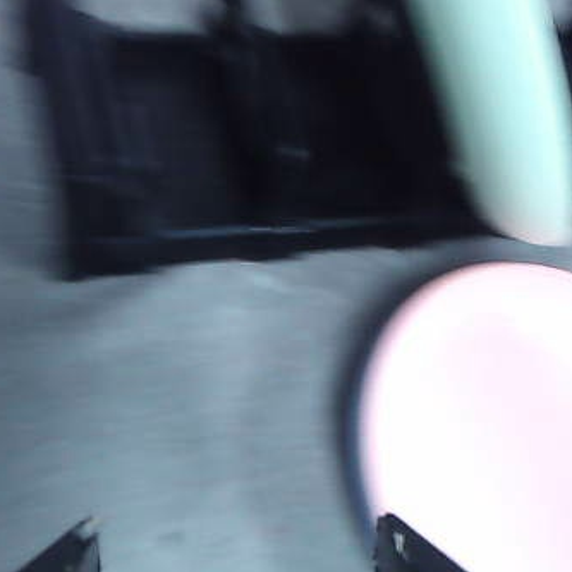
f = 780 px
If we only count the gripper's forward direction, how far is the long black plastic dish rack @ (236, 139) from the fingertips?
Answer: About 10.8 inches.
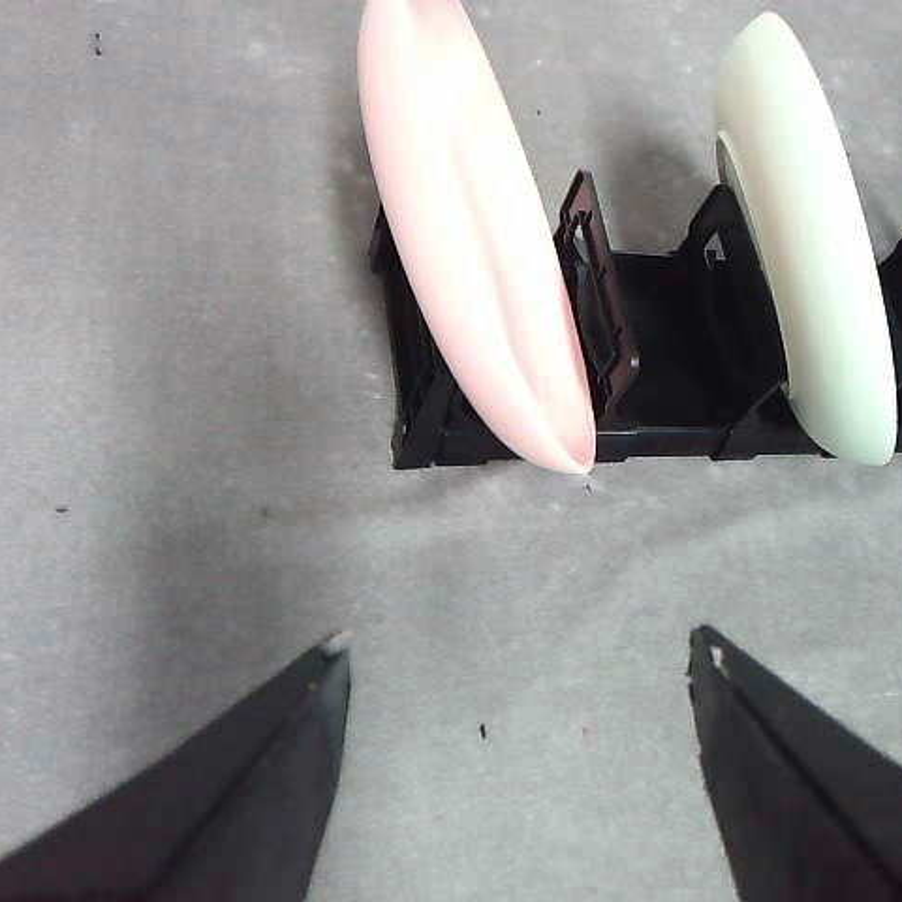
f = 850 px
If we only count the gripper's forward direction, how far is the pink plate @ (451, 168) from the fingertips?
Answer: About 6.8 inches.
